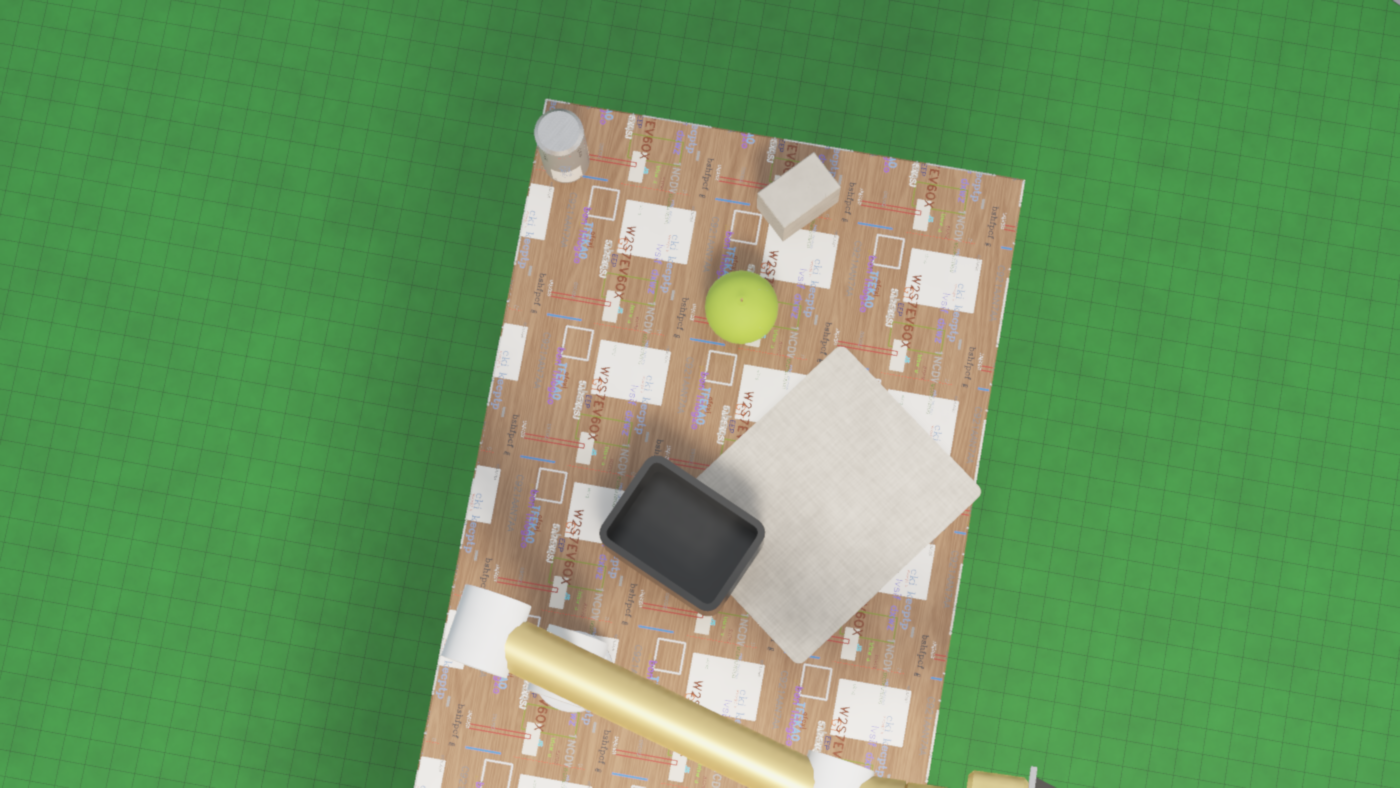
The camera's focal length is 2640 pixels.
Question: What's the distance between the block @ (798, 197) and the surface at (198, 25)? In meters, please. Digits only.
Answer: 1.23

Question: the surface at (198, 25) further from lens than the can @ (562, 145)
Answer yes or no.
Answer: Yes.

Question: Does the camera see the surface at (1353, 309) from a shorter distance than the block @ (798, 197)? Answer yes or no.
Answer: No.

